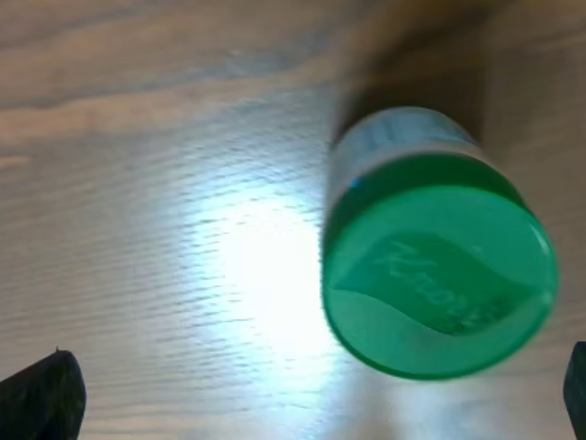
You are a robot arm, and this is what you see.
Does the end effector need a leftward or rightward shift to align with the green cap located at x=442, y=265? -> right
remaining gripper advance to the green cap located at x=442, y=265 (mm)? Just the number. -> 40
